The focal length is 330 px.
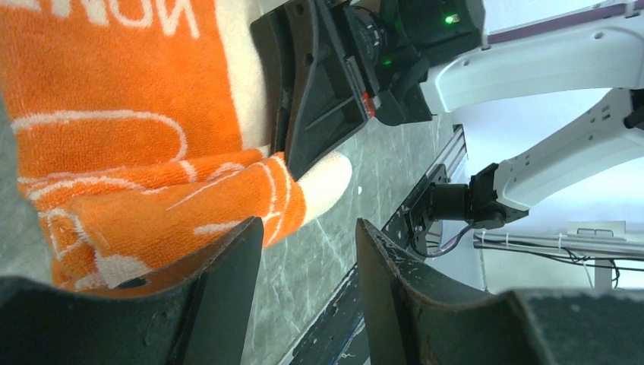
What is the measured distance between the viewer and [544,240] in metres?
0.774

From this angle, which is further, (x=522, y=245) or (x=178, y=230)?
(x=522, y=245)

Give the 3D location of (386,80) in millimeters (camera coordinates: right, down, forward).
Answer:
(64, -102, 320)

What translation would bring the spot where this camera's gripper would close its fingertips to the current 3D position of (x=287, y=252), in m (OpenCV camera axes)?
(-0.025, 0.046, 0.154)

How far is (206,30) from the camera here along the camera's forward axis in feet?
0.714

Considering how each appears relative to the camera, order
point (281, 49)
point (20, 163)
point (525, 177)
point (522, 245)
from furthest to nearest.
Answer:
point (522, 245)
point (525, 177)
point (281, 49)
point (20, 163)

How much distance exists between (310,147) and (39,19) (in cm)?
15.3

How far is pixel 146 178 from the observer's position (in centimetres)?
18.0

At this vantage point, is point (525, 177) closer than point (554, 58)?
No

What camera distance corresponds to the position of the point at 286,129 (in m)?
0.234

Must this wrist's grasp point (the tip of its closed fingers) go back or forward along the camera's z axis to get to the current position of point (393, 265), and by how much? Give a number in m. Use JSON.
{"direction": "back", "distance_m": 0.060}

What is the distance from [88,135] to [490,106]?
76.2 cm

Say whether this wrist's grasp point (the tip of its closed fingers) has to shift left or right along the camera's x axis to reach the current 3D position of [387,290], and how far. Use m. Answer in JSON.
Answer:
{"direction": "right", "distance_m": 0.022}

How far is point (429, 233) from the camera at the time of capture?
583 millimetres

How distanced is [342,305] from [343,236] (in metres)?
0.077

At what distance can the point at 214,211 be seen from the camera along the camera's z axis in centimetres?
16.9

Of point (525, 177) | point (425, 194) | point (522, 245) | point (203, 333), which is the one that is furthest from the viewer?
point (522, 245)

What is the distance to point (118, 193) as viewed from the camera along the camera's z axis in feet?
0.523

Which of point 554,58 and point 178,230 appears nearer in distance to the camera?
point 178,230

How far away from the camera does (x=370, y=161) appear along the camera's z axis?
430mm

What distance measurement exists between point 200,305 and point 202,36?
0.195 meters

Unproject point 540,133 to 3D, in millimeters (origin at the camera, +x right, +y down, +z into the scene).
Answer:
(469, -109, 694)

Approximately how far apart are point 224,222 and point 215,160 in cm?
5.8

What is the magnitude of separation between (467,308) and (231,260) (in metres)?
0.071

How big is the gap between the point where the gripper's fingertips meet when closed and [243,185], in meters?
0.053

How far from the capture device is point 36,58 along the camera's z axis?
0.480 feet

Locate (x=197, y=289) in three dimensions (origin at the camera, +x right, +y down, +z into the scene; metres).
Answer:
(-0.027, 0.023, 0.073)
